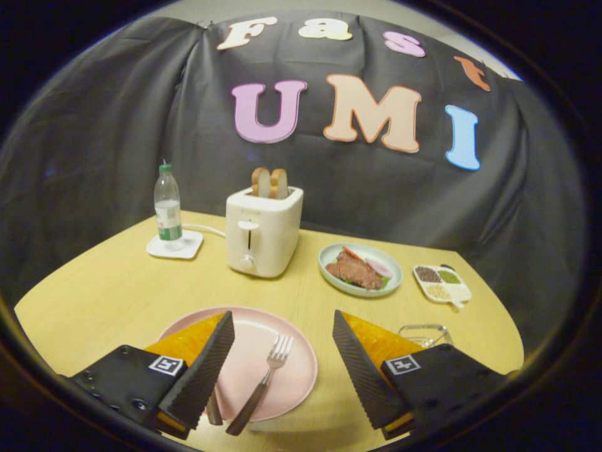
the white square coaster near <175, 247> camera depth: 43.3 cm
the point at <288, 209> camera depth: 36.8 cm
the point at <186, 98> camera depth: 61.3 cm
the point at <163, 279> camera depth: 33.0 cm
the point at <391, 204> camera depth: 66.5 cm
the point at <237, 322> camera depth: 26.8 cm
